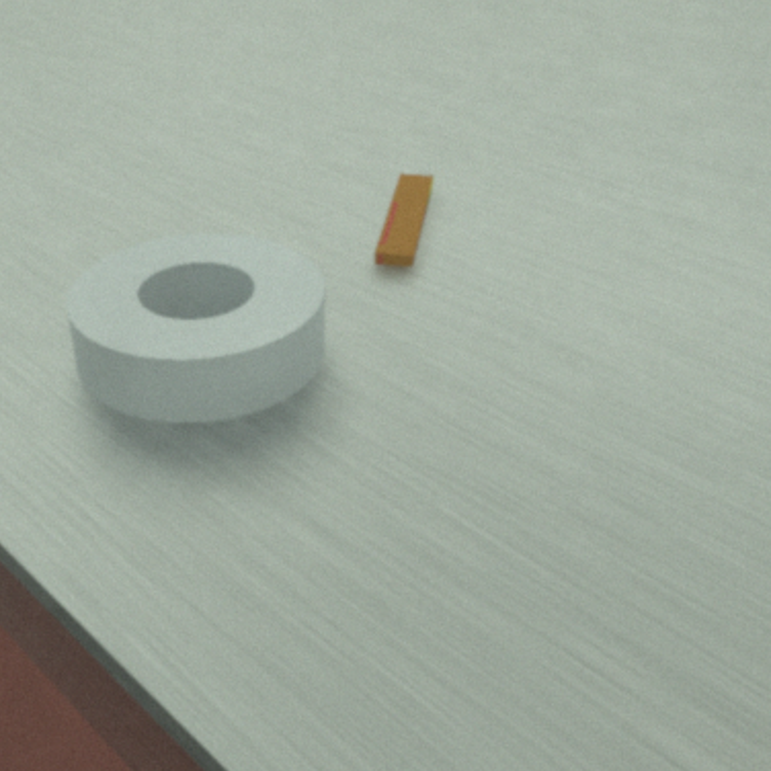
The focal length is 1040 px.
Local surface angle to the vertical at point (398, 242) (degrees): 90
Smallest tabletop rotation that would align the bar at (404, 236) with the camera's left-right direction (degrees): 82
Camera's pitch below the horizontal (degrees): 34
